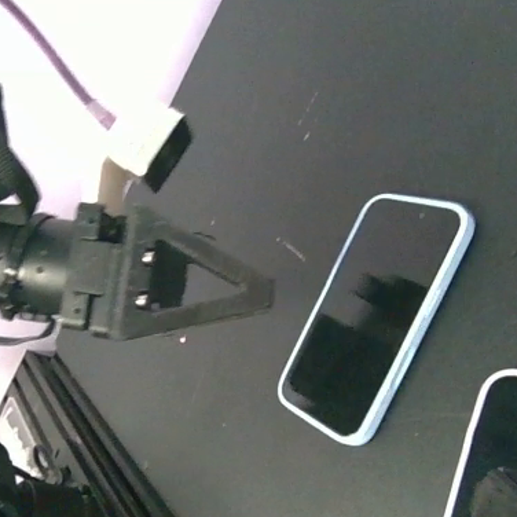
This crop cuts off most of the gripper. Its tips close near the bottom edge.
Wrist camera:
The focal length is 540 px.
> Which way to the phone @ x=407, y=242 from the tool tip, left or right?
It's right for the phone @ x=407, y=242.
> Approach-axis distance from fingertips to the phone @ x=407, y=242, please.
Roughly 0.247 meters.
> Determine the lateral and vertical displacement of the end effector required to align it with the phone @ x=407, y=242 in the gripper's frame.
Shift 0.117 meters right and 0.033 meters down.
